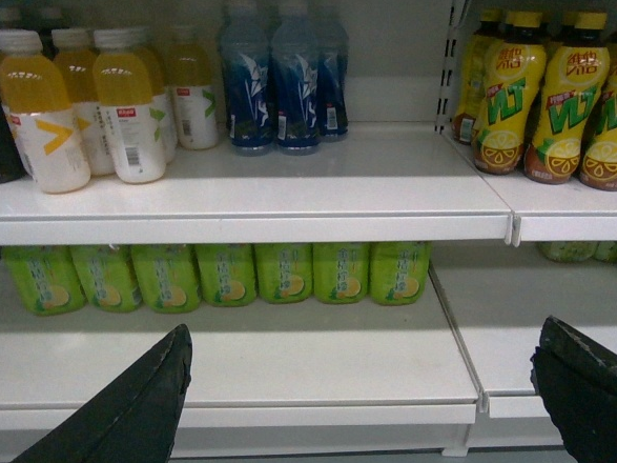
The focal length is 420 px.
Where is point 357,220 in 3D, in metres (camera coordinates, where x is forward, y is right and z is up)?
(0.487, 0.057, 0.013)

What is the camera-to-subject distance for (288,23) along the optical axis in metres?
0.605

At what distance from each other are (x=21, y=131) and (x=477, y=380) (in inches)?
26.64

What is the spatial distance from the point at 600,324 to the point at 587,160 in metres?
0.317

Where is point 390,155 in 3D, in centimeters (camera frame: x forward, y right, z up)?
(66.8, 13.1, 12.2)

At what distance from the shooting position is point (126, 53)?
0.512m

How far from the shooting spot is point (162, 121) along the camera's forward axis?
1.886ft

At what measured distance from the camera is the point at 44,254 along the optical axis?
67.8 cm

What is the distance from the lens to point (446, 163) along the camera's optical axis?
632 millimetres

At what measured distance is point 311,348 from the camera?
0.661 metres

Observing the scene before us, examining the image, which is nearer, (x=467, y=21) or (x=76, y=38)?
(x=76, y=38)

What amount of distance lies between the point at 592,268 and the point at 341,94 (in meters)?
0.614

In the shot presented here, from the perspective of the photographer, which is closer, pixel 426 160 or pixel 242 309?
pixel 426 160

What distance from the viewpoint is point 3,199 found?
0.537 m

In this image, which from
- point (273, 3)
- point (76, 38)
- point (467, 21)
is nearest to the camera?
point (76, 38)

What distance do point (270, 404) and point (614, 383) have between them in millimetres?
565

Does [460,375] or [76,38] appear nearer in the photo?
[76,38]

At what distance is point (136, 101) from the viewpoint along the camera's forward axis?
0.523 m

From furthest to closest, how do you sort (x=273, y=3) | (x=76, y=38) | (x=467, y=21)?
(x=467, y=21) > (x=273, y=3) > (x=76, y=38)

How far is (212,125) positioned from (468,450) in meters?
0.686

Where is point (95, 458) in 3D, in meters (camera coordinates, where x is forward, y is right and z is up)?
(0.064, -0.032, -0.034)

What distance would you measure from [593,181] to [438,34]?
355 mm

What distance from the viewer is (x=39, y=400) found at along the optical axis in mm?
591
